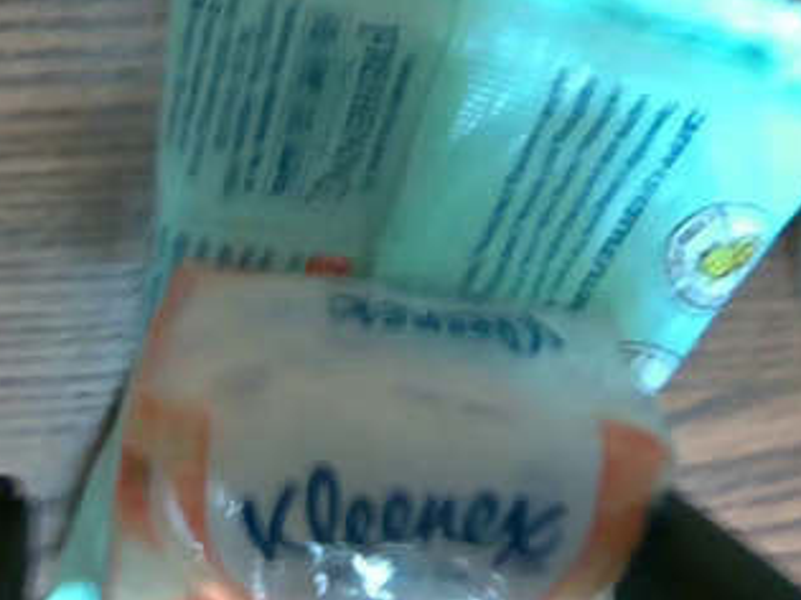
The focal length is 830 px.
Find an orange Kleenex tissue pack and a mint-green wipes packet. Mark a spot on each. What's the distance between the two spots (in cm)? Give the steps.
Orange Kleenex tissue pack: at (392, 476), depth ≈ 7.3 cm
Mint-green wipes packet: at (504, 110), depth ≈ 8.9 cm
Gap in the image plane ≈ 3.7 cm
Depth gap = 8.9 - 7.3 = 1.6 cm
Distance = sqrt(gap in the image plane^2 + depth gap^2) = sqrt(3.7^2 + 1.6^2) = 4.0 cm
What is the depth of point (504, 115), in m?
0.090
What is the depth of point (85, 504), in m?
0.135
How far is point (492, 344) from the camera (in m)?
0.082
